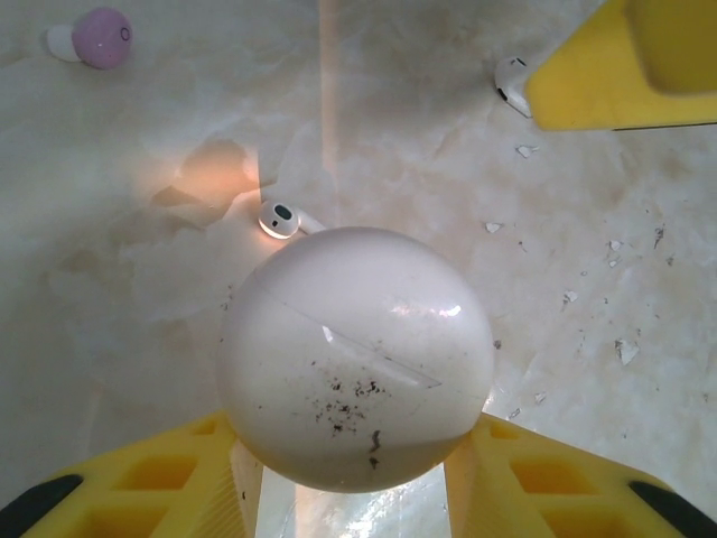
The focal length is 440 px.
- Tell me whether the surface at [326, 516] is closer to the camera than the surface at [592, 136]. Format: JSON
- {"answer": true}
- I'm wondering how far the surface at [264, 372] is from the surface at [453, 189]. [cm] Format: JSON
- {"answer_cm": 16.1}
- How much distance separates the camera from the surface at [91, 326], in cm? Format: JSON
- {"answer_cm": 14.1}
